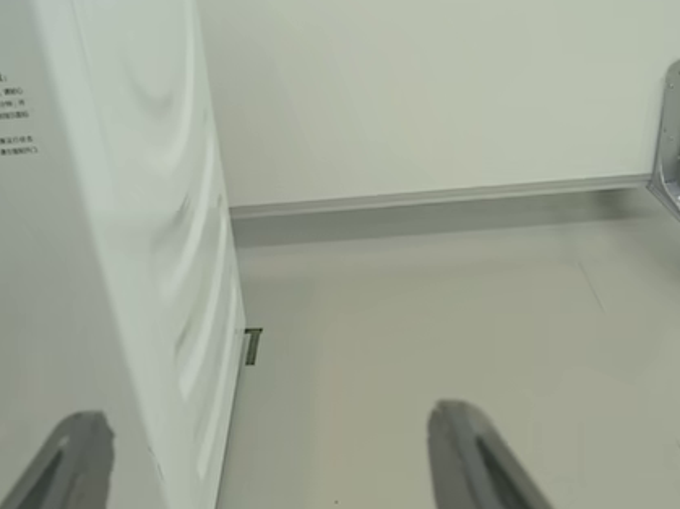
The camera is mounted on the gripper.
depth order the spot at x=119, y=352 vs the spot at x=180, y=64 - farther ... The spot at x=180, y=64
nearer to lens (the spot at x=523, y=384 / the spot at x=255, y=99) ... The spot at x=523, y=384
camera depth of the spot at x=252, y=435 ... 860 mm
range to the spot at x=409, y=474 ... 796 mm
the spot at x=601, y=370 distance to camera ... 922 mm
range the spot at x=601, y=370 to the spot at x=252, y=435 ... 395 mm
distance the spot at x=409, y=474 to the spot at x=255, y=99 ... 552 mm
